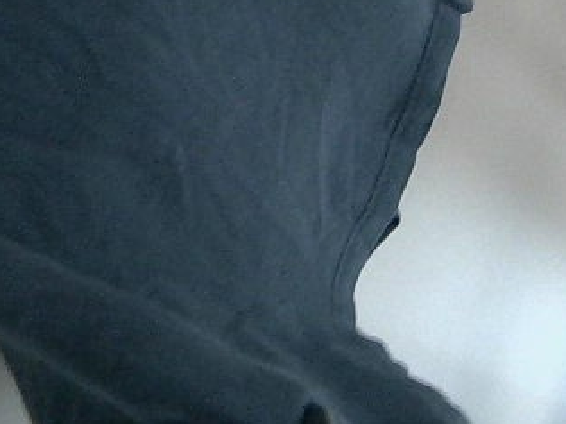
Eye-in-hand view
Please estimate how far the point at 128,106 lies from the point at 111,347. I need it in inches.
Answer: roughly 6.3 inches
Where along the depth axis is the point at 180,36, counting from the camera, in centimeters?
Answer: roughly 34.7 centimeters
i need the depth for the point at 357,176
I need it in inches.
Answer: roughly 17.7 inches
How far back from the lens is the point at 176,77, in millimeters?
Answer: roughly 346 millimeters
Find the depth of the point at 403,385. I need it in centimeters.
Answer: roughly 19.6 centimeters
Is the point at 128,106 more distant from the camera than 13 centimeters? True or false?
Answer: true
